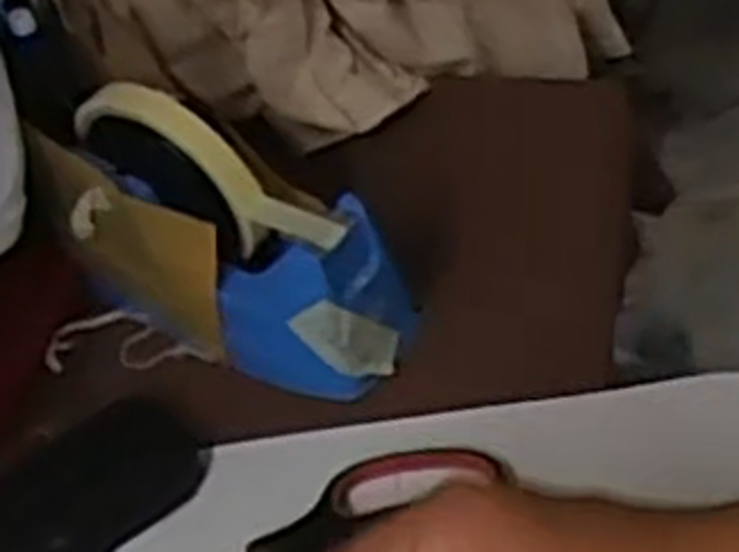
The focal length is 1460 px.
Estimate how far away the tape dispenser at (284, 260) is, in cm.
59.3
